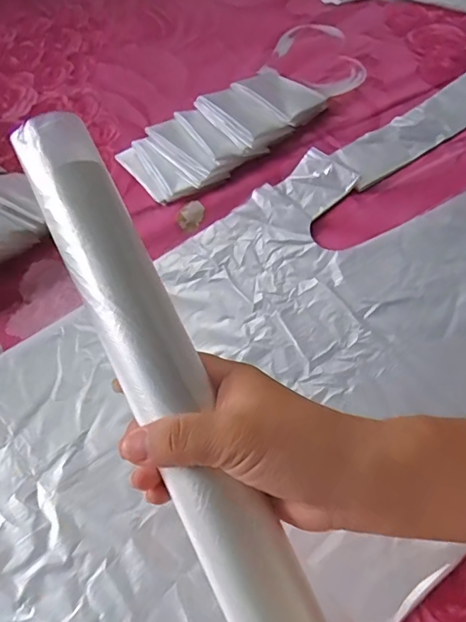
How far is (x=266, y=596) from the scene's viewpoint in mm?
209

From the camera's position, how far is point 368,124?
1.569 ft

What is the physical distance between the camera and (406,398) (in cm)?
34.2

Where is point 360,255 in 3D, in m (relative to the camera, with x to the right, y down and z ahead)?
(0.106, -0.046, 0.398)

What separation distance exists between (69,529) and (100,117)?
0.396 meters

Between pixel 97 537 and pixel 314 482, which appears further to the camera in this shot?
pixel 97 537

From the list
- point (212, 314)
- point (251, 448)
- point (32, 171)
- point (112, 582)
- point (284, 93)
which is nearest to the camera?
point (251, 448)

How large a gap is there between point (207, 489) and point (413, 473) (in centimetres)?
9.2

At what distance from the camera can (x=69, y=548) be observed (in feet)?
0.998

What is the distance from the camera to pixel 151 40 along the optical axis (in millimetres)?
569

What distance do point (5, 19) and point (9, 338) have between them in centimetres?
45.2

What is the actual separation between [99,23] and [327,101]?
12.18 inches

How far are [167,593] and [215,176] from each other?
0.331 meters

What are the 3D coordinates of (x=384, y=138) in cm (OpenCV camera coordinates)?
(14.5, -16.5, 46.1)

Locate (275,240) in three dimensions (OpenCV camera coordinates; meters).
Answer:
(0.036, -0.060, 0.412)

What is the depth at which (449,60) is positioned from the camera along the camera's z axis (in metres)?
0.509

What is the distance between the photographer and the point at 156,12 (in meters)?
0.596

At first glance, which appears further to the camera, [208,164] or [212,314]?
[208,164]

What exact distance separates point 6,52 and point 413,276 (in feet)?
1.723

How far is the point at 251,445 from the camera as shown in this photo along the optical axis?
0.197 meters

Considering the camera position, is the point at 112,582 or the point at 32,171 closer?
the point at 32,171

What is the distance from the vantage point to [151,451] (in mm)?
205

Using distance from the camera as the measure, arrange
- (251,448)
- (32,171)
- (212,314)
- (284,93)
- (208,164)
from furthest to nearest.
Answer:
1. (284,93)
2. (208,164)
3. (212,314)
4. (32,171)
5. (251,448)
